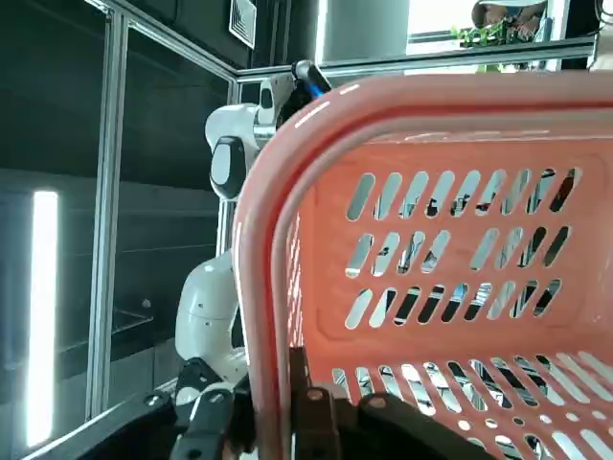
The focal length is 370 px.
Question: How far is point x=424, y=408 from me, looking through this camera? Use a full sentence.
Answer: The range from the camera to point x=424, y=408 is 8.6 inches.

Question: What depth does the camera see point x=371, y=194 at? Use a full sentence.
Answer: The z-distance from the camera to point x=371, y=194 is 9.4 inches.

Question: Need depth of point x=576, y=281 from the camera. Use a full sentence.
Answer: In this image, the depth of point x=576, y=281 is roughly 10.0 inches.

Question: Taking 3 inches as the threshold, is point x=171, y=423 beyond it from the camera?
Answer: Yes.

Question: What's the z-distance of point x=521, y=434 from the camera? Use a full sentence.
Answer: From the lens, point x=521, y=434 is about 7.9 inches away.

